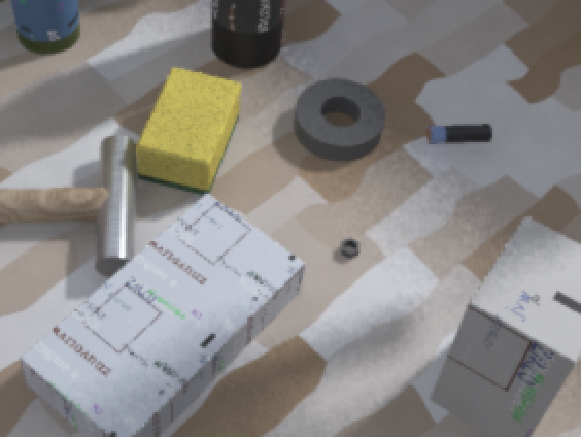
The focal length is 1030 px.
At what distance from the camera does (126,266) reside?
68.8 cm

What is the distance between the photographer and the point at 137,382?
63.9cm

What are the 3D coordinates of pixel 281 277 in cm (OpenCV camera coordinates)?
(-0.6, 3.9, 69.3)

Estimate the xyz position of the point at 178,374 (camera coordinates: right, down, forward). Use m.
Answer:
(-0.070, 0.097, 0.644)

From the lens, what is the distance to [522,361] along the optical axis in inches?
23.60

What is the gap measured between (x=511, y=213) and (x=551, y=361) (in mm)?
222

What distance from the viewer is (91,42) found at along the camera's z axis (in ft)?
2.823

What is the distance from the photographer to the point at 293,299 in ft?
2.383

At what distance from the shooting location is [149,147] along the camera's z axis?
74.7 centimetres

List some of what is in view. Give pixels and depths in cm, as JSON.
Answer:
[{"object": "box", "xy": [524, 332], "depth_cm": 58.1}]

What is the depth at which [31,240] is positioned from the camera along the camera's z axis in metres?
0.739

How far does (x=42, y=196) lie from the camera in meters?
0.731

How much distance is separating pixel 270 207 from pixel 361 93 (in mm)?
127
